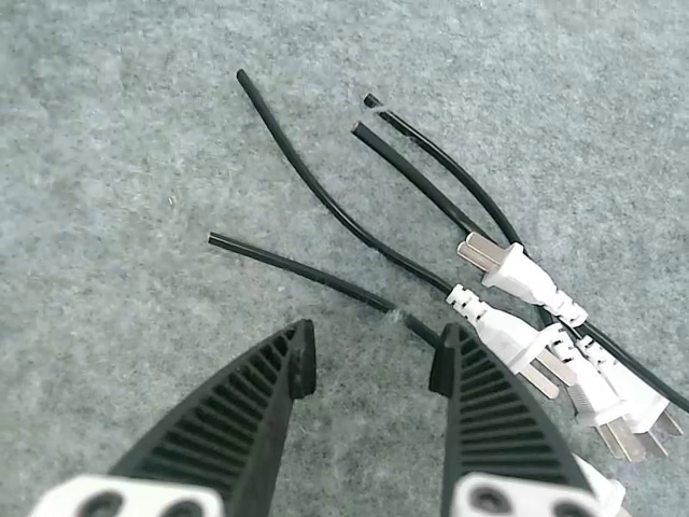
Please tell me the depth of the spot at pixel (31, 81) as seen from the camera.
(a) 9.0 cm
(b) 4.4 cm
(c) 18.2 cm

(c) 18.2 cm

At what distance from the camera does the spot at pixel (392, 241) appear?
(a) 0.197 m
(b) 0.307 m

(a) 0.197 m

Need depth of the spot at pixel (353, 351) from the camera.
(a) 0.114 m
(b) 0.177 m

(b) 0.177 m

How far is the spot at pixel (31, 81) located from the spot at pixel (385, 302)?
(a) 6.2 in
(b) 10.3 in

(a) 6.2 in

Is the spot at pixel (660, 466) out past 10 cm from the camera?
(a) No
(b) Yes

(b) Yes

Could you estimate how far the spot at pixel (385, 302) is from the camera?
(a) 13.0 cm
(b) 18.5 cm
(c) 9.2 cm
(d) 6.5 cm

(b) 18.5 cm

